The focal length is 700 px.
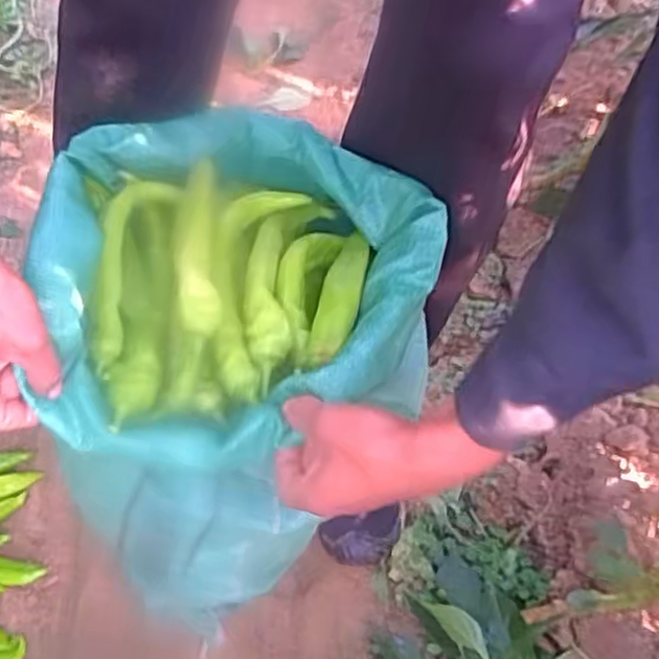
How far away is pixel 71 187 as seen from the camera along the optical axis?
574 mm

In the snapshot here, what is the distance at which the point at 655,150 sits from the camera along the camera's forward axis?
0.349 metres

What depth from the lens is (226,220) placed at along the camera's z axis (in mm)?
639

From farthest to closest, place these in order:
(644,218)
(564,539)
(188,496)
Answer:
(564,539) > (188,496) > (644,218)

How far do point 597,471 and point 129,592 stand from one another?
0.578m

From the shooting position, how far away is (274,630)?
0.795 metres

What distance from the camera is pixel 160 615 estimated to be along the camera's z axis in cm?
76.9

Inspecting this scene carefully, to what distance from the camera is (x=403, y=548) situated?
864mm

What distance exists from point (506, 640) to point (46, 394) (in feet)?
1.934

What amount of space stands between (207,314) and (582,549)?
55.9cm

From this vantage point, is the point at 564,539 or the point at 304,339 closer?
the point at 304,339

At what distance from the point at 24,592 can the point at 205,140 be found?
544 mm

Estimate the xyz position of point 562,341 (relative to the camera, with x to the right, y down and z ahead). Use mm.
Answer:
(108, 11, 376)

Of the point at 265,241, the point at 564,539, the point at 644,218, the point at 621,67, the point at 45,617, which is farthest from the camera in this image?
the point at 621,67

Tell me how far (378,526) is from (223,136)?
0.474 m

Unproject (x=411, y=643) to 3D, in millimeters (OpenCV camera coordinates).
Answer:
(96, 367, 797)

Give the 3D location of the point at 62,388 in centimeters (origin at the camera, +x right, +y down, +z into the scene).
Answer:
(-20.3, 4.3, 50.6)

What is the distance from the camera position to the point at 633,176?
13.89 inches

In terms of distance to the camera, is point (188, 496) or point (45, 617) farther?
point (45, 617)

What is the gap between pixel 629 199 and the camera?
353mm

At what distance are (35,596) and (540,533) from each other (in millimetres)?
622

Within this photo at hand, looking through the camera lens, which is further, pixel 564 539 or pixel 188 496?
pixel 564 539

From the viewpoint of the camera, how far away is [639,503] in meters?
0.872
